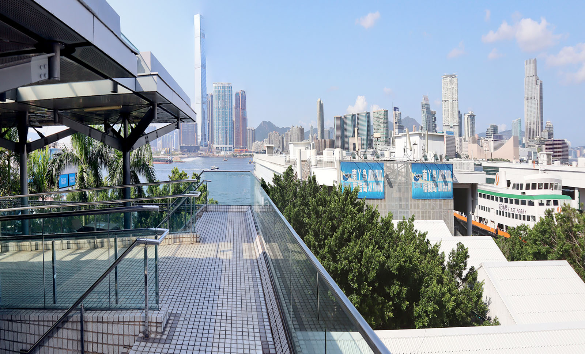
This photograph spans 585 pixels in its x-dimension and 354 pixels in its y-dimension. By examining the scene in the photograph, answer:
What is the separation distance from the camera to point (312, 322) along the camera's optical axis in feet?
8.00

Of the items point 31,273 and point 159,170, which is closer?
point 31,273

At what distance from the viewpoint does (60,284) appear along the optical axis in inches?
159

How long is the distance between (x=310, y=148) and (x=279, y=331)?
50.9m

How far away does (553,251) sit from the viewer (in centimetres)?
2225

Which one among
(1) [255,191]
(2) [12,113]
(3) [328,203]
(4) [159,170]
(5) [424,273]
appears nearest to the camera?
(2) [12,113]

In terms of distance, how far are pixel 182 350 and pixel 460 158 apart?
4955 centimetres

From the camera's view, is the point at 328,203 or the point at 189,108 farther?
the point at 328,203

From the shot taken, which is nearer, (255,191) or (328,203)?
(255,191)

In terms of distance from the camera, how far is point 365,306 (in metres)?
11.4

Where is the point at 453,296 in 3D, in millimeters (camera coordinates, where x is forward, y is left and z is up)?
(13062, -6095, -4521)

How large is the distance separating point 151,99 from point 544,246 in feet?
86.6

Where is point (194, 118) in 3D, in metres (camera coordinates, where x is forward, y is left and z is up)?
(8.97, 2.55, 1.51)

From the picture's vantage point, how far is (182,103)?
24.4 ft

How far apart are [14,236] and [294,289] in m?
3.56

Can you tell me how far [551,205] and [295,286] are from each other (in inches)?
1957

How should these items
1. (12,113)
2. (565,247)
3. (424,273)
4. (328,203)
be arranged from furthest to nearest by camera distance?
(565,247) → (328,203) → (424,273) → (12,113)

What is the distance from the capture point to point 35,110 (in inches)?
284

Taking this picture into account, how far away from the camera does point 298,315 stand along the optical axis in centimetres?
303

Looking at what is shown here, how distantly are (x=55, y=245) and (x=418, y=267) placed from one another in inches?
476

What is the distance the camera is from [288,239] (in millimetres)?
3779

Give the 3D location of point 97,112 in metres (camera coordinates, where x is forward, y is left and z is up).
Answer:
(7.67, 4.34, 1.43)

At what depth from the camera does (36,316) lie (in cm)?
395
